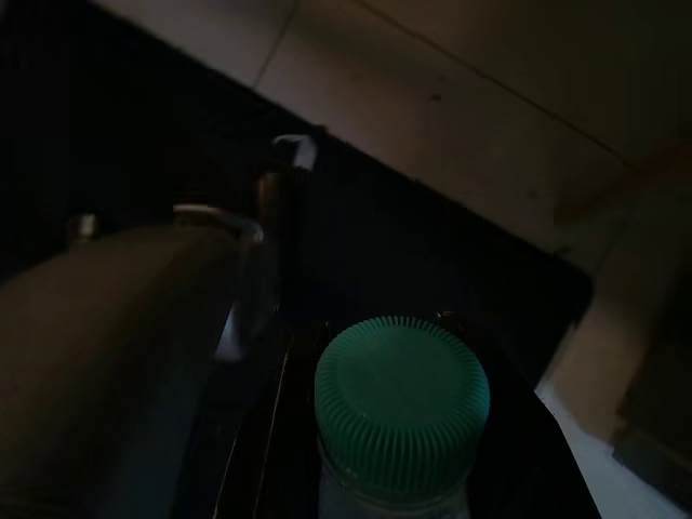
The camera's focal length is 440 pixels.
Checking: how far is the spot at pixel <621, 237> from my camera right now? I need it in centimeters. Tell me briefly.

The estimated depth of the spot at pixel <621, 237> from the camera is 63.1 centimetres.

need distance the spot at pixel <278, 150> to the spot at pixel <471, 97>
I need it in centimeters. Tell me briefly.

distance from the spot at pixel <278, 150> to the spot at pixel <471, 97> is roughly 28.2 centimetres

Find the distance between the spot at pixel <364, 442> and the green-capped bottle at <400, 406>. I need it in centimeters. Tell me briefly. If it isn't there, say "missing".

Between the spot at pixel <364, 442> and the green-capped bottle at <400, 406>, the distance is 0.7 centimetres.

